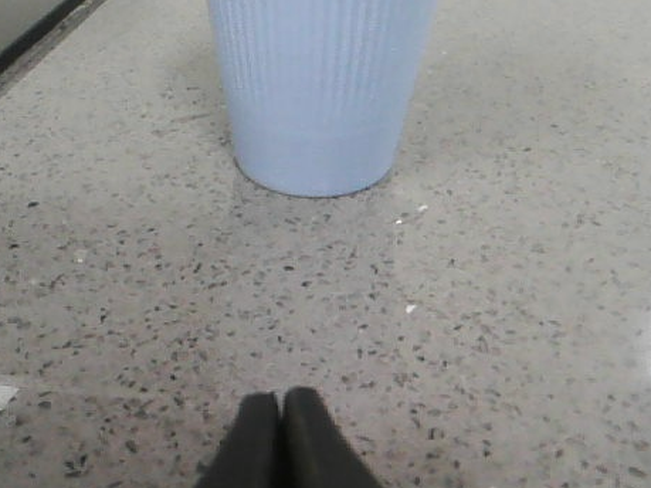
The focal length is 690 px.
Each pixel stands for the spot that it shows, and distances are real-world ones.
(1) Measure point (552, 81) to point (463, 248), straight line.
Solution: approx 13.7 centimetres
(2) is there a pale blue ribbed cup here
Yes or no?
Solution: Yes
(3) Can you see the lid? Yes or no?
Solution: No
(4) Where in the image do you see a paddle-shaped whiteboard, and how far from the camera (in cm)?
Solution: I'd need a view that shows the paddle-shaped whiteboard, and this one doesn't.
